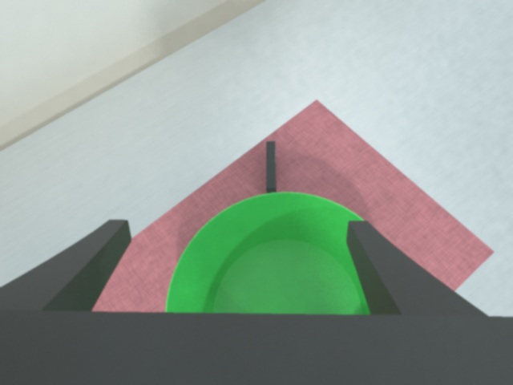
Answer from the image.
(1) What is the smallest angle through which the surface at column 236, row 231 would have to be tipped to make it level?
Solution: 75 degrees
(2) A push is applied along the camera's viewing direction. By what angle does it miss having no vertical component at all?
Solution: 66 degrees
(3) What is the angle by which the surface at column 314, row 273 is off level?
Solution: 0 degrees
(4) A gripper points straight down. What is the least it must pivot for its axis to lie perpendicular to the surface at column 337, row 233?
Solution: 75 degrees
